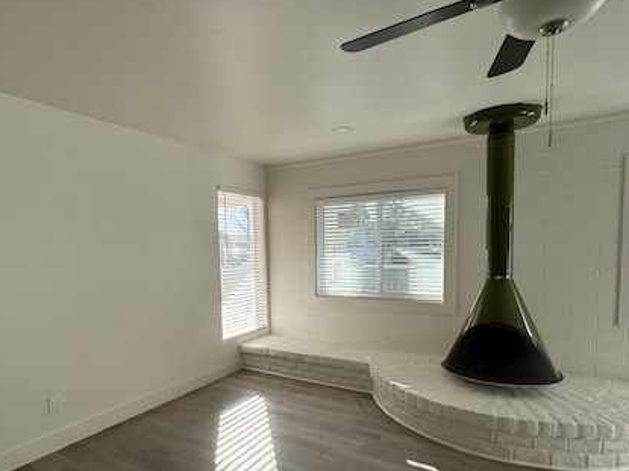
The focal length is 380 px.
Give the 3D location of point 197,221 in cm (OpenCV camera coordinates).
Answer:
(-122, -12, 384)

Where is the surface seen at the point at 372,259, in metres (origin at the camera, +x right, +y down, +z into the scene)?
(0.62, 0.31, 4.33)

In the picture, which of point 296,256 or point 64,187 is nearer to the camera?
point 64,187

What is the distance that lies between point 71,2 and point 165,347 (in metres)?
2.76

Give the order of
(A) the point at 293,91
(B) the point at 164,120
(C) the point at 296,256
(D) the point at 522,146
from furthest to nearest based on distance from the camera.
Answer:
(C) the point at 296,256 > (D) the point at 522,146 > (B) the point at 164,120 > (A) the point at 293,91

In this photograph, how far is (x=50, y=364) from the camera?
98.6 inches

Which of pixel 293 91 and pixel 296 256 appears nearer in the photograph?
pixel 293 91

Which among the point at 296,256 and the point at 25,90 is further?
the point at 296,256

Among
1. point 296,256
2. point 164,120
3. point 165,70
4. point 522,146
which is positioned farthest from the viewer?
point 296,256

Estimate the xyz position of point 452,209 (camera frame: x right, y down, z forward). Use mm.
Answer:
(1332, -218, 3916)

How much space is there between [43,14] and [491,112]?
2969 mm

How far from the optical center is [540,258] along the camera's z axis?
3.58 metres

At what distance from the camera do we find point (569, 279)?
347 centimetres

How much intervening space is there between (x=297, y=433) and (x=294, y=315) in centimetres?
199

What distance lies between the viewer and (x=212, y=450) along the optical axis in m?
2.52

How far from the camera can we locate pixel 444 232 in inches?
156

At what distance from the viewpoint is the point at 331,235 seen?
457cm

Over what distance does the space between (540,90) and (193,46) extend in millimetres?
2322

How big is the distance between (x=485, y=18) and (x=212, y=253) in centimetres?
305

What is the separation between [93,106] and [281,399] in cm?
291

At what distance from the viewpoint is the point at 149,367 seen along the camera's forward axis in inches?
127

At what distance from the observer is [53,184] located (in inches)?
104

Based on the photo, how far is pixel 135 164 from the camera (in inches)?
128
